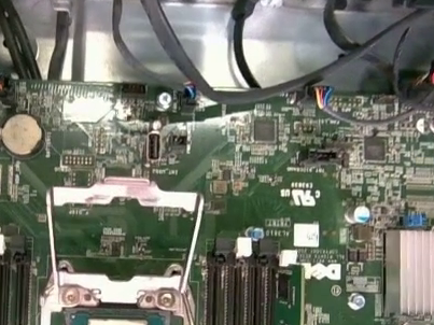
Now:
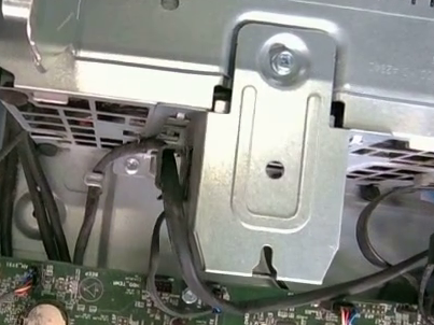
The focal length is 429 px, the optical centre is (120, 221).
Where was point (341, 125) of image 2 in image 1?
out of view
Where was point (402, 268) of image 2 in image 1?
[373, 42]
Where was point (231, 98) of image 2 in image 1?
out of view
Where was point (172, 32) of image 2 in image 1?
out of view
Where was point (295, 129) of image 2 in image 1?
out of view
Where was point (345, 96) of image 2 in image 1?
out of view
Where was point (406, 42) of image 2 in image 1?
out of view
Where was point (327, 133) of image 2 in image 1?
out of view
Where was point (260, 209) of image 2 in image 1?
out of view
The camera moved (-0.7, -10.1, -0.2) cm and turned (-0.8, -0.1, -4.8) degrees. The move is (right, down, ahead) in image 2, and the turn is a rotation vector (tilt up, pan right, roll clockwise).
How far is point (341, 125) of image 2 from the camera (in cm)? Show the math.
Match in image 1: out of view, so can't triangulate
Depth ≈ 14.4 cm
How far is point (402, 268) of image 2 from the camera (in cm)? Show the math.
Match in image 1: (373, 42)
Lens distortion: small
Without the rotation = (373, 42) rotated by (0.8, 0.1, 4.8) degrees = (390, 57)
Disparity in y = 57 − 268 = -211 px
Pixels from centre = 57 − 221 = -164 px
Depth = (focal length × move down − pixels from centre × move ahead) / disparity = (429 × (-10.1) − (-164) × (-0.2)) / (-211) = (-4332.9 − 32.8) / (-211) = -4365.7 / (-211) = 20.7 cm
